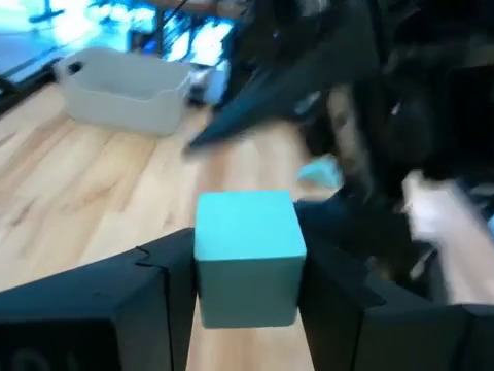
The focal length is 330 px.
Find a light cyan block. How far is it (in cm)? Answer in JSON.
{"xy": [249, 256], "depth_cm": 9.4}
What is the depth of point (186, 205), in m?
0.41
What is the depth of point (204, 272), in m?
0.10
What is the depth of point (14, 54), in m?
2.90
